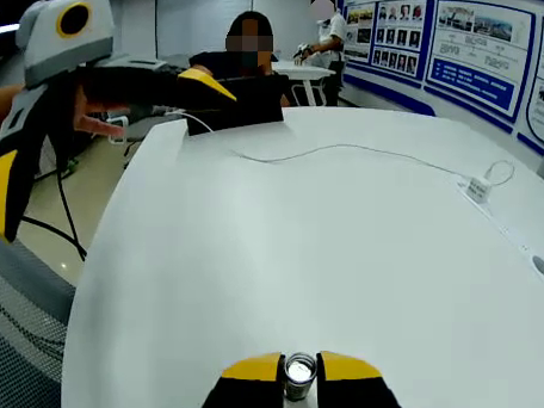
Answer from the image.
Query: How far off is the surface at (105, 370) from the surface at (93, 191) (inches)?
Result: 96.8 inches
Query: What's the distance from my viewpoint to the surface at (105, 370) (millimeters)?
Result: 138 millimeters
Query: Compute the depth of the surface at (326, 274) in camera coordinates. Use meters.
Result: 0.220 meters
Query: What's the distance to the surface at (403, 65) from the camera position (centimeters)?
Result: 244.5 centimeters
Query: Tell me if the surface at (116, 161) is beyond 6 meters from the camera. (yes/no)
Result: no
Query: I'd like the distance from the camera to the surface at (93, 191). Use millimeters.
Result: 1991 millimeters
